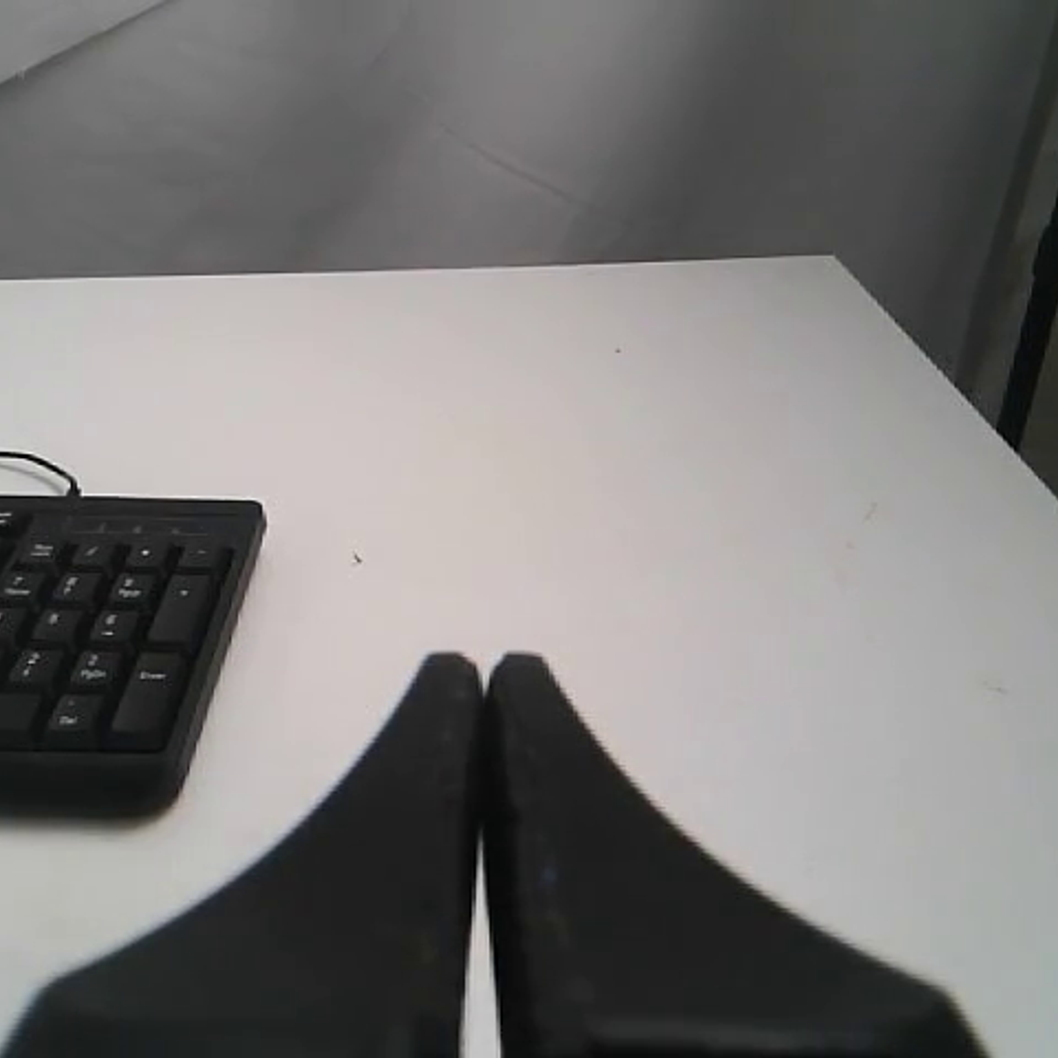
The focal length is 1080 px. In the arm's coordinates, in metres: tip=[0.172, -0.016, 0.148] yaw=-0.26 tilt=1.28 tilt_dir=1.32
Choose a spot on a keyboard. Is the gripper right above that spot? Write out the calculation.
Keyboard: pixel (3, 655)
Spot straight below the gripper: below the image
Offset right in the image ≈ -0.151 m
Offset up in the image ≈ 0.172 m
Image right, in the arm's axes = (cos(yaw), sin(yaw)) = (cos(-0.26), sin(-0.26)) = (0.966, -0.257)
Image up, in the arm's axes = (-sin(yaw), cos(yaw)) = (0.257, 0.966)
Move = offset right × image right + offset up × image up = -0.151 × (0.966, -0.257) + 0.172 × (0.257, 0.966) = (-0.102, 0.205) m
New position = tip + move = (0.172, -0.016) + (-0.102, 0.205) = (0.070, 0.189) m
Length of the move = √((-0.102)² + 0.205²) = 0.229 m
Lined up (within 0.02 m)? 0.229 ≥ 0.02, so no
